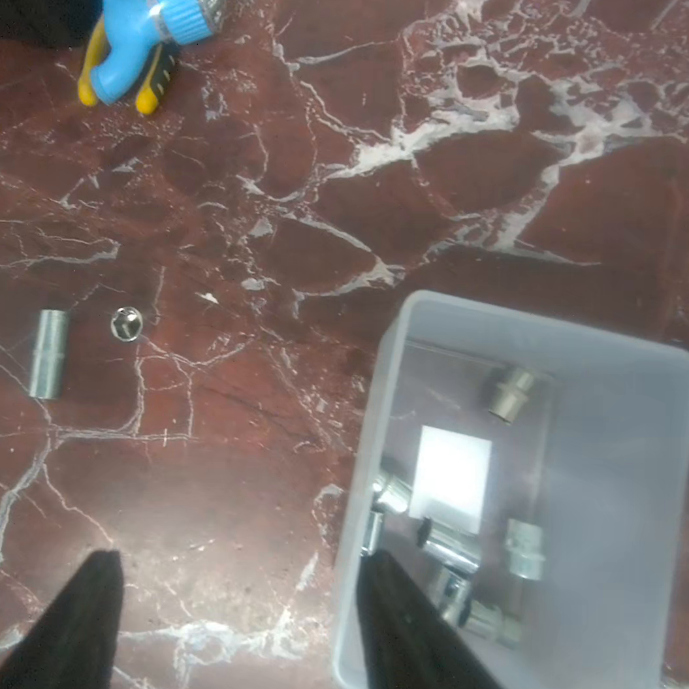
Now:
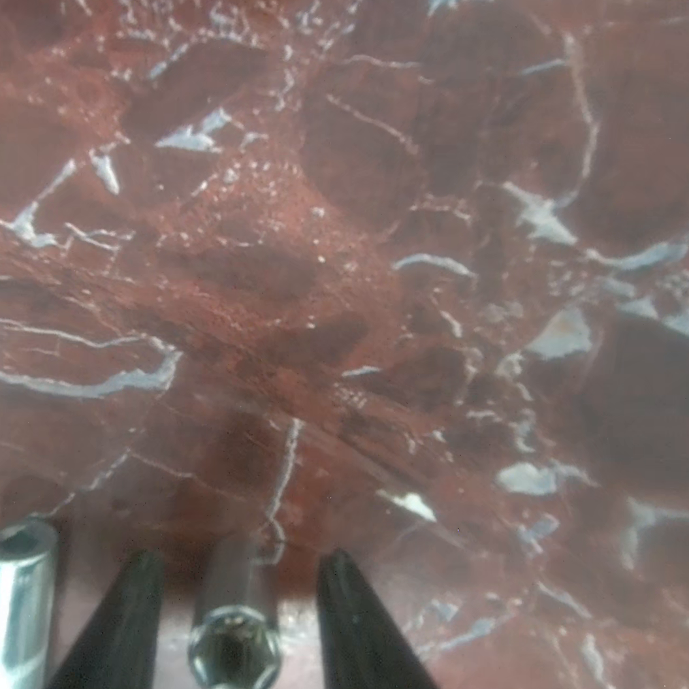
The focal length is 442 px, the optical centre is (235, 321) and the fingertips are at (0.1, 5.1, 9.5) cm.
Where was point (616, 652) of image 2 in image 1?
[294, 355]
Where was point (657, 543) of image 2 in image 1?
[306, 307]
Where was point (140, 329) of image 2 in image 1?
[105, 236]
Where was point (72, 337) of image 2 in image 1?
[80, 241]
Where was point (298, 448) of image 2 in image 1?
[164, 277]
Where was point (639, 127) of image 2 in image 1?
[282, 153]
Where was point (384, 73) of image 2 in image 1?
[192, 141]
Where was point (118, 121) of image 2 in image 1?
[98, 163]
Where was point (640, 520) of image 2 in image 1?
[298, 298]
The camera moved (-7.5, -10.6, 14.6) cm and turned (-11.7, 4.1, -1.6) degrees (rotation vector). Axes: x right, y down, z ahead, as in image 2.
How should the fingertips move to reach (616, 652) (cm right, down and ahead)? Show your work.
Same point in image 1: (294, 355)
Lens distortion: small
Corrected for the turn = (294, 355) rotated by (11.7, -4.1, 1.6) degrees = (262, 266)
Parallax in y = 266 − 652 = -386 px
Pixels from centre = 266 − 321 = -55 px
Depth = (focal length × move down − pixels from centre × move ahead) / parallax = (442 × (-10.6) − (-55) × 14.6) / (-386) = (-4685.2 − (-803)) / (-386) = -3882.2 / (-386) = 10.1 cm
Right of the camera ≈ 8.7 cm
Down from the camera ≈ 7.1 cm
From the fingertips = (right, down, depth) − fingertips = (8.7, 7.1, 10.1) − (0.1, 5.1, 9.5) = (8.6, 2.0, 0.6) cm
Between the fingers? no
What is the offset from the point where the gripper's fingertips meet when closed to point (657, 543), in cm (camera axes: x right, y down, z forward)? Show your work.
Same point in image 1: (306, 307)
Lens distortion: small
Corrected for the turn = (306, 307) rotated by (11.7, -4.1, 1.6) degrees = (277, 217)
Parallax in x = 277 − 657 = -380 px
Pixels from centre = 277 − 235 = 42 px
Depth = (focal length × move right − pixels from centre × move ahead) / parallax = (442 × (-7.5) − 42 × 14.6) / (-380) = (-3315 − 613.2) / (-380) = -3928.2 / (-380) = 10.3 cm
Right of the camera ≈ 9.9 cm
Down from the camera ≈ 4.8 cm
From the fingertips = (right, down, depth) − fingertips = (9.9, 4.8, 10.3) − (0.1, 5.1, 9.5) = (9.8, -0.3, 0.8) cm
Between the fingers? no
